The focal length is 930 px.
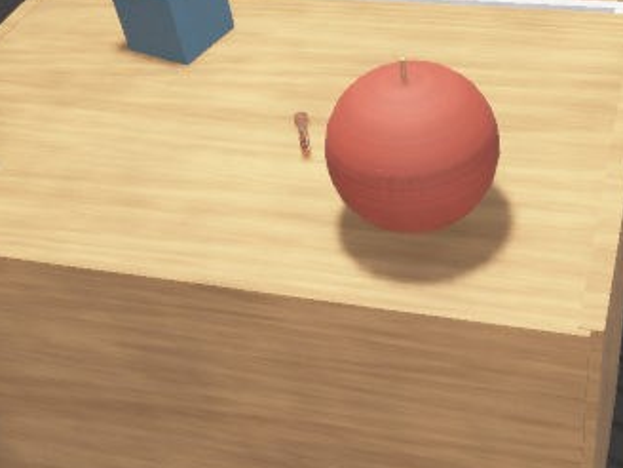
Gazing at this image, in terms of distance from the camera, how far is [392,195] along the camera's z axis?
1.267 ft

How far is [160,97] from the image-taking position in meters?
0.54

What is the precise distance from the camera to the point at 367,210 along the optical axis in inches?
15.73

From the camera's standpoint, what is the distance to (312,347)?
433 mm

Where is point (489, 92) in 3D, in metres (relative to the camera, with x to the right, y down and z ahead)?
(0.096, -0.076, 0.498)

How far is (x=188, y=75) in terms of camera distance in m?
0.56

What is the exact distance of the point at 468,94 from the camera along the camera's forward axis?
391 mm

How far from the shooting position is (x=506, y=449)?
0.44m

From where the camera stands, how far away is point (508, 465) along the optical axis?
0.45 m

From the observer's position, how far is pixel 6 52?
60.7cm
